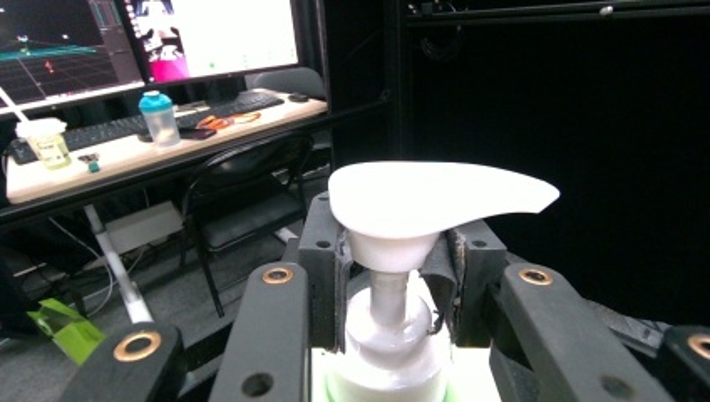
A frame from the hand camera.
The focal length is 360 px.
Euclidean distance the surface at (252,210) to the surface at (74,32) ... 810 mm
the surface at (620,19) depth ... 832 mm
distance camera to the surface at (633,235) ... 1105 mm
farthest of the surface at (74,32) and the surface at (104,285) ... The surface at (104,285)
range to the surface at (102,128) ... 1246 mm
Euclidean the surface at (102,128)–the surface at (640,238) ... 1789 mm
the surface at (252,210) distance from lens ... 1339 mm
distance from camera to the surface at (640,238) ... 1097 mm
